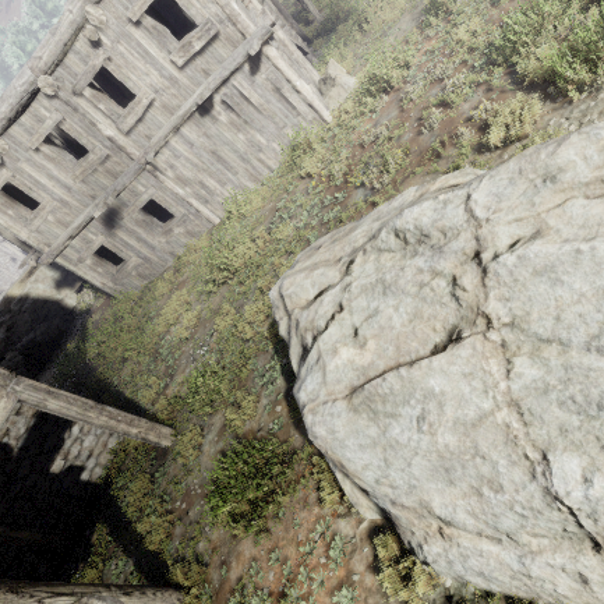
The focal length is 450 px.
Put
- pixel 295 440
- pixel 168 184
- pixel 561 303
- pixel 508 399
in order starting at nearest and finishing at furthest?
pixel 561 303
pixel 508 399
pixel 295 440
pixel 168 184

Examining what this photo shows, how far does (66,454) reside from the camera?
10.4m

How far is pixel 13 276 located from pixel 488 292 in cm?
5454

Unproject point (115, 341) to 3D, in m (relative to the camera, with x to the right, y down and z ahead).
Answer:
(-5.37, 1.20, 13.83)

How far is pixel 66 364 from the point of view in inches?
638

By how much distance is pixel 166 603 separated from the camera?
21.2 feet

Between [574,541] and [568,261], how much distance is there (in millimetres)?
2272

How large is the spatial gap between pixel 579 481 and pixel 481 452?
0.77 m

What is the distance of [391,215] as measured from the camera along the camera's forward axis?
528cm

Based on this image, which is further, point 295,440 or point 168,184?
point 168,184

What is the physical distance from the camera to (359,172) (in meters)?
10.1

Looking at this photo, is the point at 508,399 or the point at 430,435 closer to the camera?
the point at 508,399

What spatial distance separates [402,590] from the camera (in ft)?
14.7

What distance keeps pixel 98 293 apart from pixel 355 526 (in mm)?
15900

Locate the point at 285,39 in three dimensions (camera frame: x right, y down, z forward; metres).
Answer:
(-0.37, -7.42, 13.30)

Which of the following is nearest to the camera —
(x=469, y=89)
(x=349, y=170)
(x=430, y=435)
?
(x=430, y=435)

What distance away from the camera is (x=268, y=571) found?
19.8ft

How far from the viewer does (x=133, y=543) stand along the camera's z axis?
8576 millimetres

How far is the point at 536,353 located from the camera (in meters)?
3.44

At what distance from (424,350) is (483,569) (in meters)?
2.12

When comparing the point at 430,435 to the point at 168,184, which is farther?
the point at 168,184

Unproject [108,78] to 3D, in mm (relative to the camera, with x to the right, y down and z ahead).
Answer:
(-5402, -6323, 13911)

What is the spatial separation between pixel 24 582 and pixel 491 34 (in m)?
12.2
